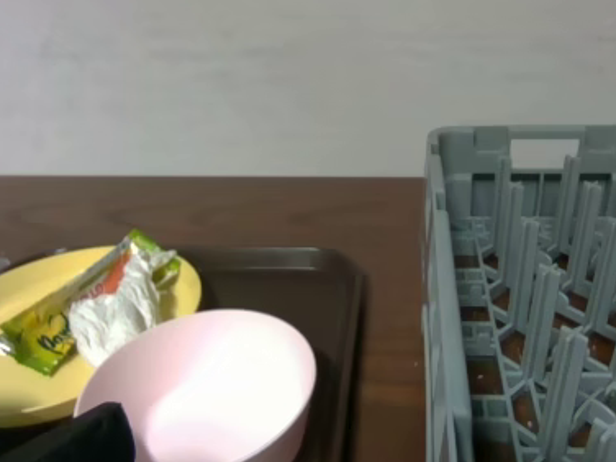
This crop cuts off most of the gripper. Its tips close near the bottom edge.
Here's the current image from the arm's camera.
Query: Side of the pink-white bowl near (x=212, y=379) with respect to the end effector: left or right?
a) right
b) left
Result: b
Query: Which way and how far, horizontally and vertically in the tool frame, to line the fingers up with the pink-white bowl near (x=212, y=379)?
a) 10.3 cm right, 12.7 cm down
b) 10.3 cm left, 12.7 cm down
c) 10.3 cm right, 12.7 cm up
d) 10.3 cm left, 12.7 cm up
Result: b
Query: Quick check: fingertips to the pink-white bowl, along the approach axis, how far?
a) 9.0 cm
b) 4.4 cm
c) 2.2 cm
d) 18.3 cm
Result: d
